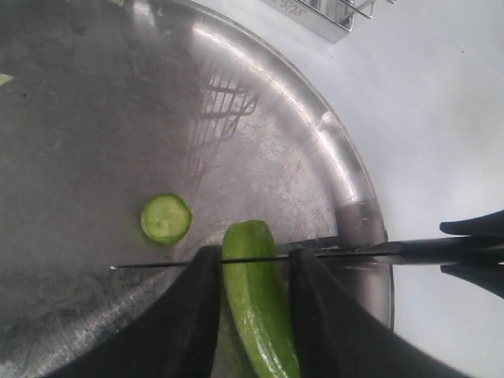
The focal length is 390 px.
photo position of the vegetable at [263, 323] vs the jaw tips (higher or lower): lower
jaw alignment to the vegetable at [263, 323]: right by 0.1 in; down by 1.1 in
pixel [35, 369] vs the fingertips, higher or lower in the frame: lower
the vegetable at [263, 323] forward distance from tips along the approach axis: 0.4 in
